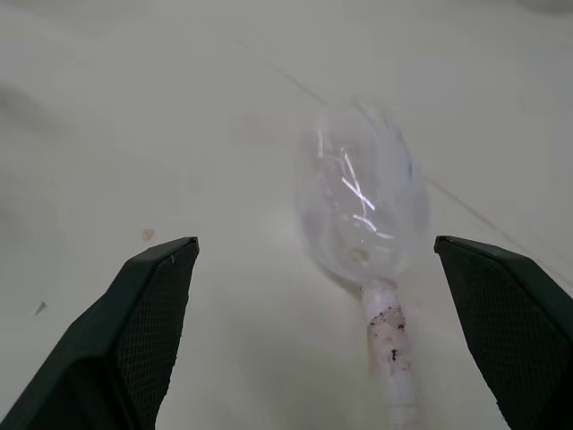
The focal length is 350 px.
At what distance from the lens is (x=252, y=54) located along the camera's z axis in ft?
1.025

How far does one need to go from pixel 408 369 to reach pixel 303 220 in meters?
0.097

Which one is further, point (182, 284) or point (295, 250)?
point (295, 250)

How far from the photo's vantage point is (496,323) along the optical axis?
75 mm

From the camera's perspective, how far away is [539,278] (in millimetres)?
70

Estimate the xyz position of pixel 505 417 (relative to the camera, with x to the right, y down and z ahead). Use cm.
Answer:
(4.7, 4.2, 7.2)

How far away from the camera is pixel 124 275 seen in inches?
2.84

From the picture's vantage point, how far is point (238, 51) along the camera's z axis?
0.312 metres

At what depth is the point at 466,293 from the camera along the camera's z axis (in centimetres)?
8.7

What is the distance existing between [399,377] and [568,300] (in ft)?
0.266

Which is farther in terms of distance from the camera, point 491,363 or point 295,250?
point 295,250

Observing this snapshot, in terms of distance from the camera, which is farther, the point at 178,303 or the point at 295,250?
the point at 295,250

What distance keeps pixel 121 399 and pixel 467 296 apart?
0.079 meters

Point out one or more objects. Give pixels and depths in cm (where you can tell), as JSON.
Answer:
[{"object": "stem", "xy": [389, 344], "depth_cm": 13.7}, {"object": "bowl", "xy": [363, 206]}]

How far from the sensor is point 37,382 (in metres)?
0.056

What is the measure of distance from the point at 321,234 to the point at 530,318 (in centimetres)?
13.6

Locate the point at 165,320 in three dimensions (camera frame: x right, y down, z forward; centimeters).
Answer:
(-2.4, 2.4, 7.6)

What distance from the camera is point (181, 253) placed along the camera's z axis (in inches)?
3.46
